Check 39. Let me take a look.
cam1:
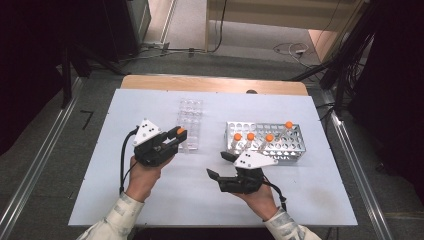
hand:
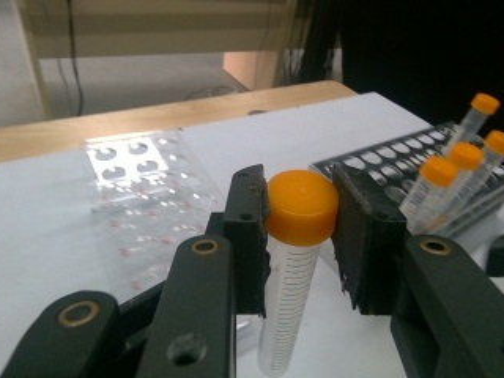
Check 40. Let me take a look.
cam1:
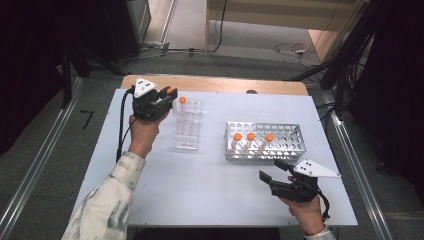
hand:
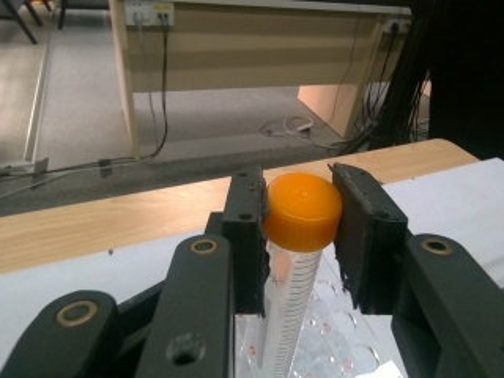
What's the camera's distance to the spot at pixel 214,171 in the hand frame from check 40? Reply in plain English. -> The spot at pixel 214,171 in the hand frame from check 40 sits 160 cm from the camera.
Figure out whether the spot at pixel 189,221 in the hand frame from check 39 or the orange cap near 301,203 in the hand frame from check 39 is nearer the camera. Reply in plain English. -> Of the orange cap near 301,203 in the hand frame from check 39 and the spot at pixel 189,221 in the hand frame from check 39, the camera is closer to the orange cap near 301,203 in the hand frame from check 39.
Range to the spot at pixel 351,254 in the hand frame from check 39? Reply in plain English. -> The spot at pixel 351,254 in the hand frame from check 39 sits 8 cm from the camera.
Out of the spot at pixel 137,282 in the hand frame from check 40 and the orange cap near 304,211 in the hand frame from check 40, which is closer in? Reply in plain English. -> From the camera's viewpoint, the closer of the spot at pixel 137,282 in the hand frame from check 40 and the orange cap near 304,211 in the hand frame from check 40 is the orange cap near 304,211 in the hand frame from check 40.
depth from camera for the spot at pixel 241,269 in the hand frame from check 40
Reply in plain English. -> The spot at pixel 241,269 in the hand frame from check 40 appears at a camera distance of 8 cm.
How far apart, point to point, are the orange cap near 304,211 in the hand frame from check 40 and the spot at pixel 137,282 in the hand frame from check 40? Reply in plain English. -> As the crow flies, the orange cap near 304,211 in the hand frame from check 40 to the spot at pixel 137,282 in the hand frame from check 40 is 25 cm.
